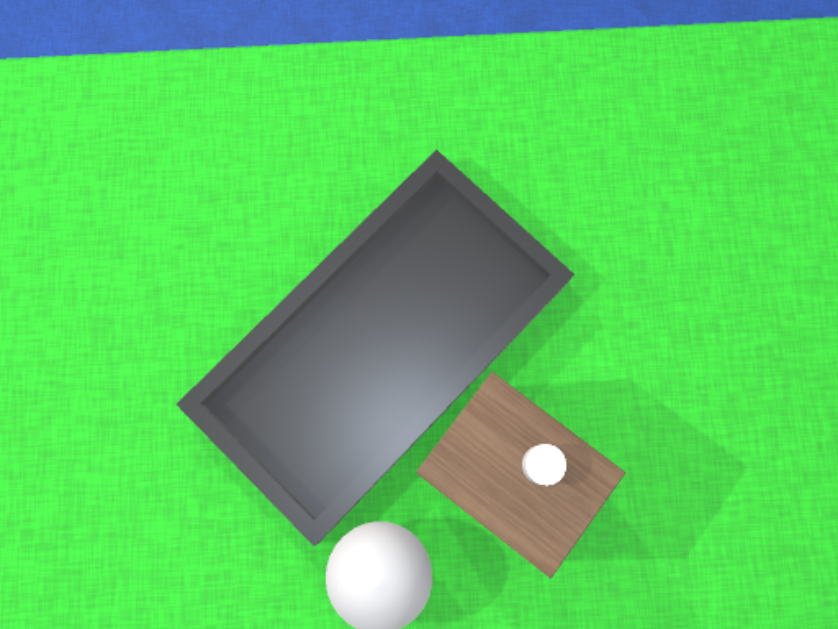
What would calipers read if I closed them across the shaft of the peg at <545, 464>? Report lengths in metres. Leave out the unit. 0.014
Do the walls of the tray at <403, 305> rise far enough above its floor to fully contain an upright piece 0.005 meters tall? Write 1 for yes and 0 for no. 1
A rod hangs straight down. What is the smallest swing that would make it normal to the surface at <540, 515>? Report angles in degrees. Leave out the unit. 0
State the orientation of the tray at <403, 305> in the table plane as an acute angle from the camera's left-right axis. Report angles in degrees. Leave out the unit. 46
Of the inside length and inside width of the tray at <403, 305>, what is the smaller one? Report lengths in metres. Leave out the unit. 0.069
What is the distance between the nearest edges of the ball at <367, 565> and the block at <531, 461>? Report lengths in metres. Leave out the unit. 0.020
